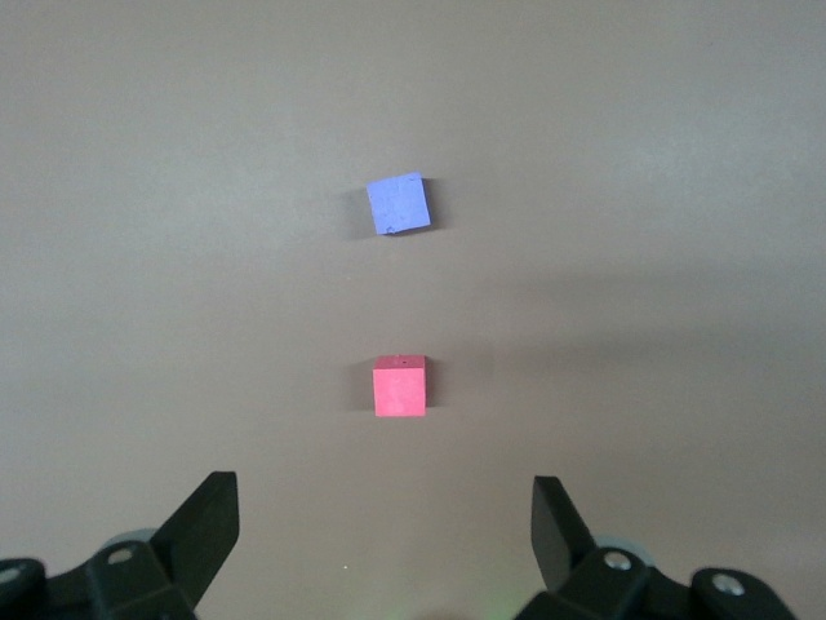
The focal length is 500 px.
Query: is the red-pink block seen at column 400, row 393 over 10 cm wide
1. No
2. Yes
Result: 1
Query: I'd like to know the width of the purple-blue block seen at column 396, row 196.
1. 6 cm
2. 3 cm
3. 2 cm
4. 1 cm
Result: 1
